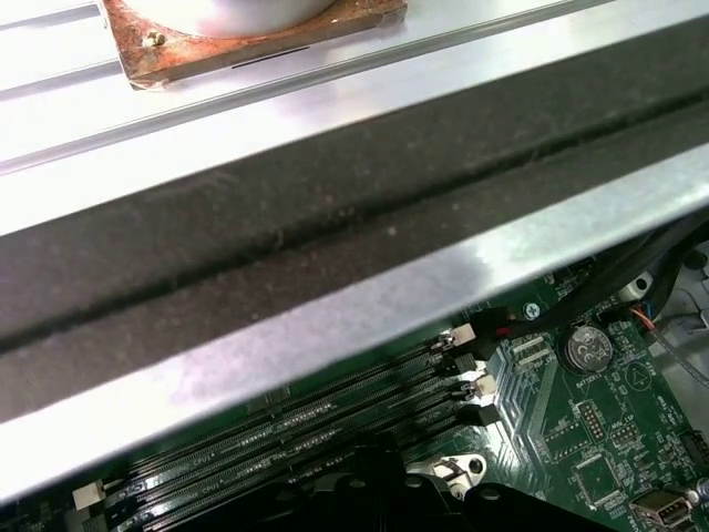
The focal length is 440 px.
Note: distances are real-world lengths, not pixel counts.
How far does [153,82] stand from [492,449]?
0.783 feet

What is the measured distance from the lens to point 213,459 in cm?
16.4

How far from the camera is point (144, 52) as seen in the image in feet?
0.732

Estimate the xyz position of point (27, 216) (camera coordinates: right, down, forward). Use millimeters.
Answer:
(-157, -26, 207)

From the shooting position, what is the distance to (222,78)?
23.6 cm

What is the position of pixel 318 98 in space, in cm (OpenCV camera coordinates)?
(-2.0, -9.5, 23.9)

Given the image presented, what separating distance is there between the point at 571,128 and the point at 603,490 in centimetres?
18.9

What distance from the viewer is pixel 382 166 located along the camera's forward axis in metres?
0.037

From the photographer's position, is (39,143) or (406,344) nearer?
(406,344)

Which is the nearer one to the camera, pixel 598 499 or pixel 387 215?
pixel 387 215

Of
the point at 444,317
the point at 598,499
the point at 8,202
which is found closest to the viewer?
the point at 444,317

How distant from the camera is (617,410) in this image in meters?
0.186

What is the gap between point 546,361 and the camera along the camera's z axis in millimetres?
189

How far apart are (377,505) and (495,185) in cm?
8.1

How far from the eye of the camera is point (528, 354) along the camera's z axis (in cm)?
18.9

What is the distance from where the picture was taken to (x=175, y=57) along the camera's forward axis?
0.737 feet

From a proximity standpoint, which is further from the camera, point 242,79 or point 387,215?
point 242,79

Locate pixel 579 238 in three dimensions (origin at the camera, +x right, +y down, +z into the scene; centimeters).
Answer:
(2.0, -0.3, 3.9)

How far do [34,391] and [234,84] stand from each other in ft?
0.774

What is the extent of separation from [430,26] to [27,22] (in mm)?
223

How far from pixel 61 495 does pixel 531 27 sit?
0.332 m

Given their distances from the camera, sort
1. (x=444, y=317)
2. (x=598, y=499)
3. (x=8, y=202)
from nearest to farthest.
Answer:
(x=444, y=317)
(x=598, y=499)
(x=8, y=202)

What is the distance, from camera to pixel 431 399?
0.177 m
